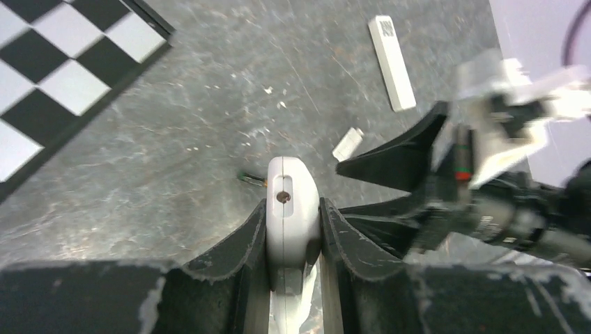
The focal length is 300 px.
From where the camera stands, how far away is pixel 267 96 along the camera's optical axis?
37.8 cm

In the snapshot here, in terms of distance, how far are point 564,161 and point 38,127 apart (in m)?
0.878

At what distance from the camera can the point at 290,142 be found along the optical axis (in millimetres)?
386

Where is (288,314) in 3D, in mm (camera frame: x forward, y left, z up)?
(130, 5, -64)

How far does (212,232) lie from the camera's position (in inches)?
12.84

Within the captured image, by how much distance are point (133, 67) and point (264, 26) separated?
0.594 feet

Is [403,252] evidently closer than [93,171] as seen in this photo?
Yes

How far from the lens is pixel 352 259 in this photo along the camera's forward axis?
78 millimetres

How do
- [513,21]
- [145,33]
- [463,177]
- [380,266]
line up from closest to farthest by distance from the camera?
[380,266], [463,177], [145,33], [513,21]

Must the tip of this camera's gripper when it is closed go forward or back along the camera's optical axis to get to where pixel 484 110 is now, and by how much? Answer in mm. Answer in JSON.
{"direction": "forward", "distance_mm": 27}

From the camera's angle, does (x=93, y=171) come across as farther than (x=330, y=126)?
No

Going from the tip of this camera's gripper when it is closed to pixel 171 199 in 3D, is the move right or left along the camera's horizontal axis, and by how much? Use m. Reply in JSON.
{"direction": "left", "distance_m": 0.132}

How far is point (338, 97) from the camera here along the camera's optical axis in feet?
1.419

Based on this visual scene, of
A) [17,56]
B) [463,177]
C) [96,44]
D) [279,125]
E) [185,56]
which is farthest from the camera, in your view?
[279,125]

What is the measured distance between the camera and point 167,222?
0.306 metres

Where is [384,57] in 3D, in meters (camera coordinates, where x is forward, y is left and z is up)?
(0.467, -0.131, 0.172)

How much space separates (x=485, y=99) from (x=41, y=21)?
13.29 inches

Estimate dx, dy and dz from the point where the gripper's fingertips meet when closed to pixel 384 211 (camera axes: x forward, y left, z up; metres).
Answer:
(0.082, -0.067, -0.015)

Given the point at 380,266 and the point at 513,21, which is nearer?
the point at 380,266

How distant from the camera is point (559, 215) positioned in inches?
8.20

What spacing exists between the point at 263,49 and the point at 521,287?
1.298 ft

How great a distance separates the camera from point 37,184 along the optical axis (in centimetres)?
26.1

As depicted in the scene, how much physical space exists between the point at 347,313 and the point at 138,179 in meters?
0.293

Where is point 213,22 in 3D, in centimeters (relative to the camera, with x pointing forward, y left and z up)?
(35.7, 10.3, 17.3)

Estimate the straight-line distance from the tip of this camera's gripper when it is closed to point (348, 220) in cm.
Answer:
11.2

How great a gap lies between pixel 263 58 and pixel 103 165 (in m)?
0.220

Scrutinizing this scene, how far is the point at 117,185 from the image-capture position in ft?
0.949
